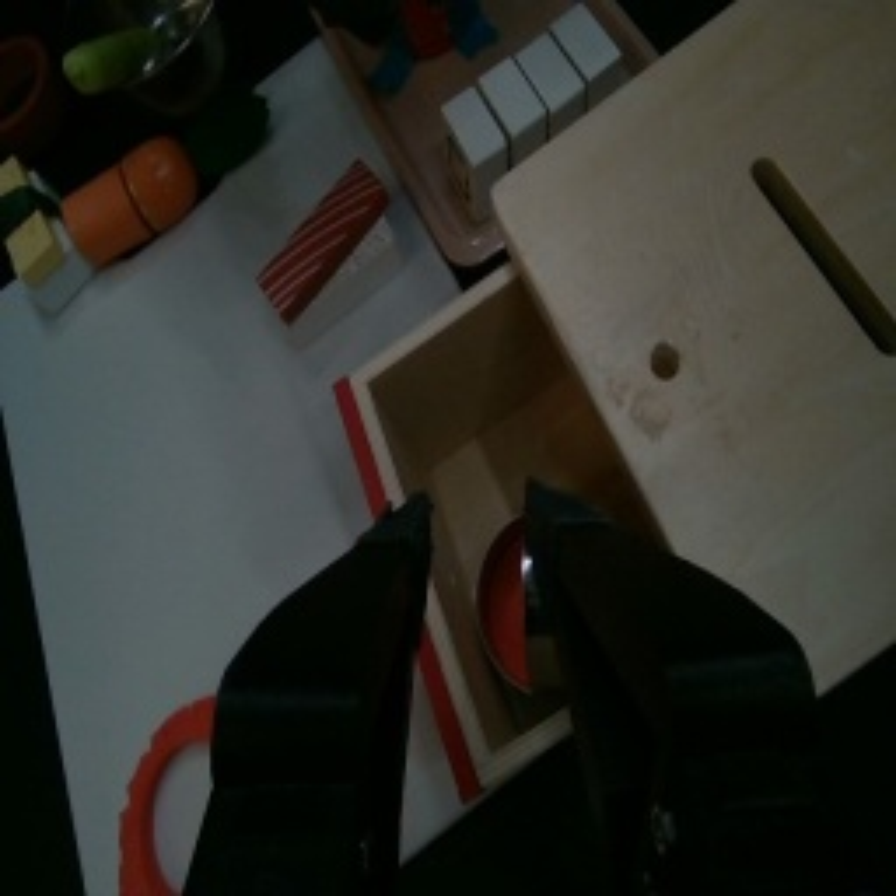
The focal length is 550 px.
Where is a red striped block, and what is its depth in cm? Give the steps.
Position in the image: (358, 197)
Edges: (304, 225), (344, 259)
Span in pixels = sqrt((344 - 304)^2 + (259 - 225)^2) = 52 px
Physical span: about 2.8 cm
Distance from the camera = focal length * physical span / span in pixels = 550 * 2.8 / 52 = 29.6 cm
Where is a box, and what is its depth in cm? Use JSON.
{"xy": [481, 400], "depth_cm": 25.3}
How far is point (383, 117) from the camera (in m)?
0.36
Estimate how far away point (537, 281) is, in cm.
18.3
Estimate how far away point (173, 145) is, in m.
0.37
